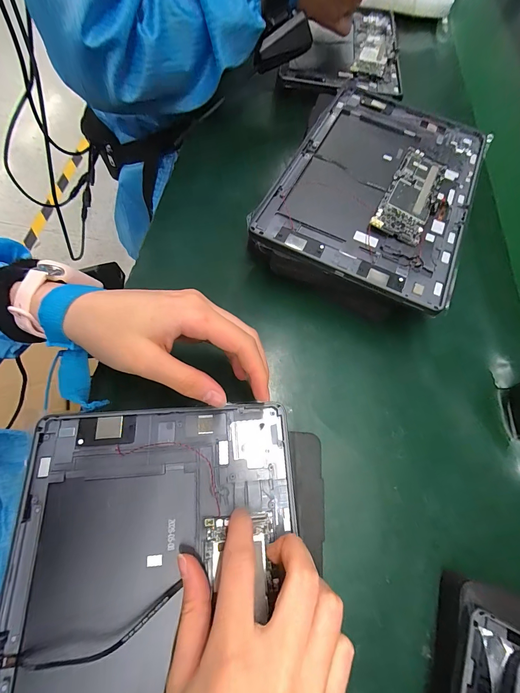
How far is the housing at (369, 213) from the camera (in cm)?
29.0
